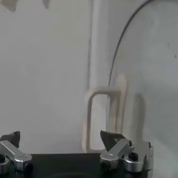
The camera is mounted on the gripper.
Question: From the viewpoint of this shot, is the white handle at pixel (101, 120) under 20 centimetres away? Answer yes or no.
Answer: No

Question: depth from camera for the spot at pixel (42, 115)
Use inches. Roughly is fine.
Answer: The depth is 26 inches.

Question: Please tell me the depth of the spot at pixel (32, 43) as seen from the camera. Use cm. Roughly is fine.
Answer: The spot at pixel (32, 43) sits about 61 centimetres away.

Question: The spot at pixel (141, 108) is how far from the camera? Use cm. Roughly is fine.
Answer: I'd estimate 27 centimetres.

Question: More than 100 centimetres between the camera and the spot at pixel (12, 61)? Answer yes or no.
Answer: No

